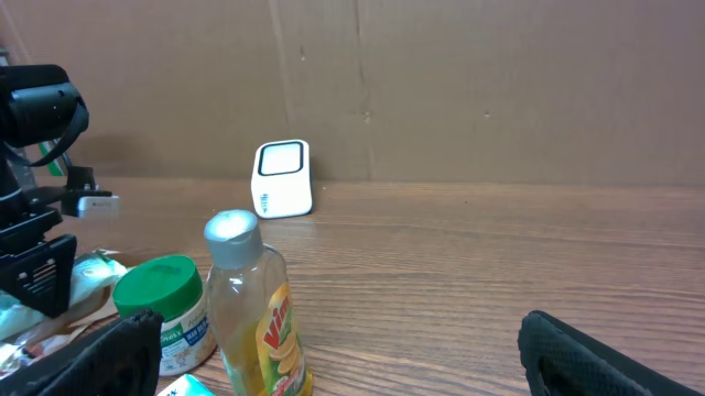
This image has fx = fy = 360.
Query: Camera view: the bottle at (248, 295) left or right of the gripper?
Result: left
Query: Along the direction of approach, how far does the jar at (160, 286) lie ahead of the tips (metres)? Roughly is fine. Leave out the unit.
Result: 0.16
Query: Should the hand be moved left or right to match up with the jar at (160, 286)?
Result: left
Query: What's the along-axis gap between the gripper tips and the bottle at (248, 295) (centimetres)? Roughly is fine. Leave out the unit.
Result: 10
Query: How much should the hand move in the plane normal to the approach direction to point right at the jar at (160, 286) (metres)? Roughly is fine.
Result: left by 0.16 / down by 0.12
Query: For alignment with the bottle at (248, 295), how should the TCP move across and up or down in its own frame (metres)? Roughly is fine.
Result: left by 0.06 / down by 0.07
